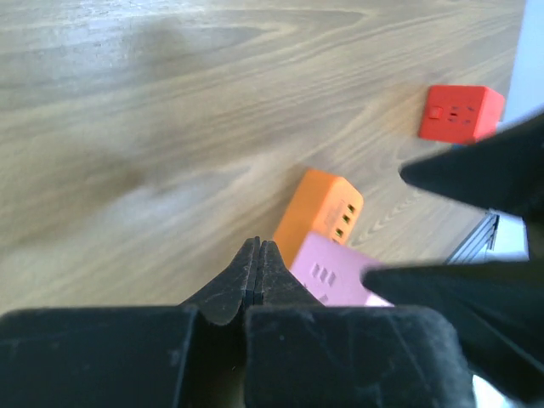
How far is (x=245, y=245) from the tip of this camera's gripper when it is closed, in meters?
0.02

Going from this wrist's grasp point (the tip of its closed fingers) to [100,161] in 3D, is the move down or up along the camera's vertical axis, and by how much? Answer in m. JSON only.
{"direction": "up", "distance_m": 0.040}

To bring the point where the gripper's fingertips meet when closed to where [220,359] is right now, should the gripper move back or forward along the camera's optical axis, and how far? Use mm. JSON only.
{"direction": "back", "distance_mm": 97}

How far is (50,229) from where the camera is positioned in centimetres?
15.5

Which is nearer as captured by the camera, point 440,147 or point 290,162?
point 290,162

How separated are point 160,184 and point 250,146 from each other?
6.6 cm

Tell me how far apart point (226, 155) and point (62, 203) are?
9.4 cm

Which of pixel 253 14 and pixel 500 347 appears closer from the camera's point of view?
pixel 500 347

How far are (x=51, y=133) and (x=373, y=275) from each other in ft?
0.51

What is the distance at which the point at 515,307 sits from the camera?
0.12 metres

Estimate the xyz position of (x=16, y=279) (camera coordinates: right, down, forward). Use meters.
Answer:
(-0.118, 0.032, 0.151)

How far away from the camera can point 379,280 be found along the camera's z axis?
5.79 inches

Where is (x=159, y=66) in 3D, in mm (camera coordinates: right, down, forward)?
(-58, -72, 168)

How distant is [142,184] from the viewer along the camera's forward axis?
17.9 centimetres

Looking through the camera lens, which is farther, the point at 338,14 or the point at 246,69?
the point at 338,14

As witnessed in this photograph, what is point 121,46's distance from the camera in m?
0.15

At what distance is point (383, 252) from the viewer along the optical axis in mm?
402

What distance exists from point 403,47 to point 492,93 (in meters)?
0.11

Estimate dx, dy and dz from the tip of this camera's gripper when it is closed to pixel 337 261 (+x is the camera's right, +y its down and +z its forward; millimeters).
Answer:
(46, 17, 63)

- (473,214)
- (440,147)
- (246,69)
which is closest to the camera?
(246,69)

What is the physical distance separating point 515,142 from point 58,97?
225mm

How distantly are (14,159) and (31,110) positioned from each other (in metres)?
0.02

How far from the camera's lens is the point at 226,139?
0.679ft

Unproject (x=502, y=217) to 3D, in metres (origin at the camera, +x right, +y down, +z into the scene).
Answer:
(0.494, 0.018, 0.711)

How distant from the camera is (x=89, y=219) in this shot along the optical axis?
6.50 inches

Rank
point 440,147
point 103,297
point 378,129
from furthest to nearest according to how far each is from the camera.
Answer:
point 440,147 → point 378,129 → point 103,297

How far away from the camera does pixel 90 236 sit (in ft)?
0.55
